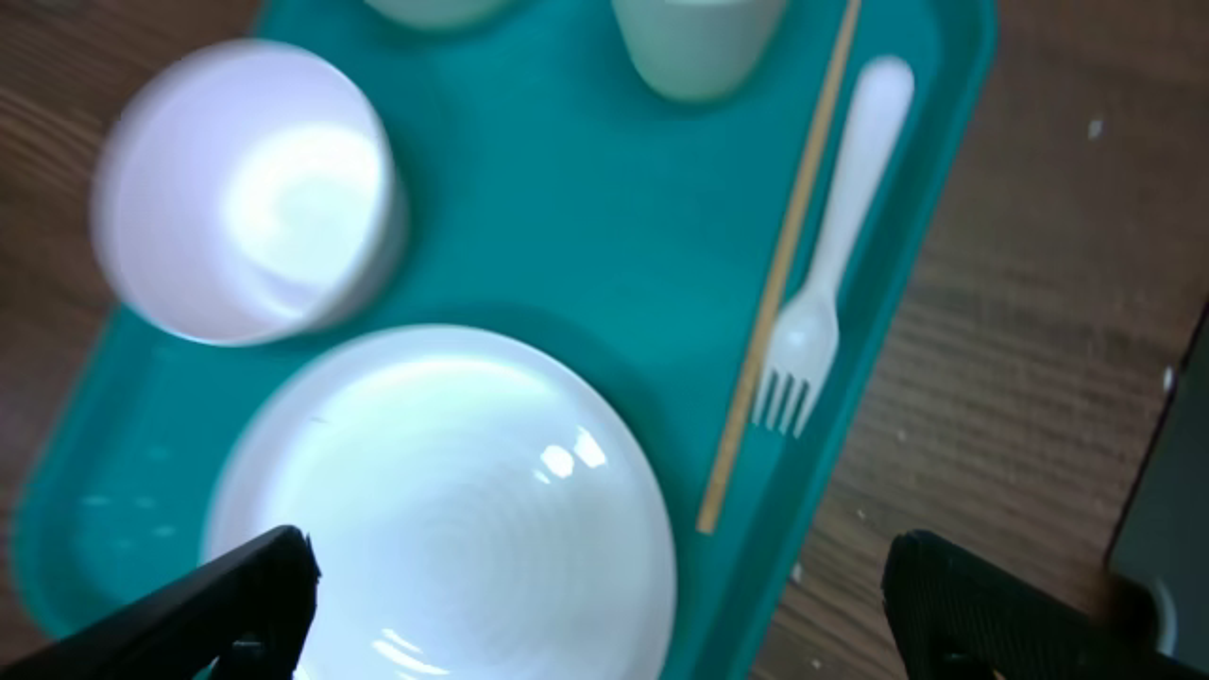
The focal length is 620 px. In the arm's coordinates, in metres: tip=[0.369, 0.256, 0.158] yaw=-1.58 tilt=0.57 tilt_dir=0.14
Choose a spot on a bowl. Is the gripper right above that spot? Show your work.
Bowl: pixel (250, 208)
Where the gripper would land: (638, 477)
Gap right in the picture ≈ -0.176 m
Gap up in the picture ≈ 0.116 m
Picture right, in the arm's axes = (cos(yaw), sin(yaw)) = (cos(-1.58), sin(-1.58)) = (-0.009, -1.000)
Picture up, in the arm's axes = (-sin(yaw), cos(yaw)) = (1.000, -0.009)
Move = gap right × picture right + gap up × picture up = -0.176 × (-0.009, -1.000) + 0.116 × (1.000, -0.009) = (0.118, 0.175) m
Goal = tip + move = (0.369, 0.256) + (0.118, 0.175) = (0.487, 0.431) m
Distance to move = √(0.118² + 0.175²) = 0.211 m
Lined up (within 0.02 m)? 0.211 ≥ 0.02, so no
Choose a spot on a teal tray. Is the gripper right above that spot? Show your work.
Teal tray: pixel (597, 191)
Where the gripper would land: (638, 477)
Gap right in the picture ≈ -0.017 m
Gap up in the picture ≈ 0.121 m
Picture right, in the arm's axes = (cos(yaw), sin(yaw)) = (cos(-1.58), sin(-1.58)) = (-0.009, -1.000)
Picture up, in the arm's axes = (-sin(yaw), cos(yaw)) = (1.000, -0.009)
Move = gap right × picture right + gap up × picture up = -0.017 × (-0.009, -1.000) + 0.121 × (1.000, -0.009) = (0.121, 0.016) m
Goal = tip + move = (0.369, 0.256) + (0.121, 0.016) = (0.490, 0.272) m
Distance to move = √(0.121² + 0.016²) = 0.122 m
Lined up (within 0.02 m)? 0.122 ≥ 0.02, so no
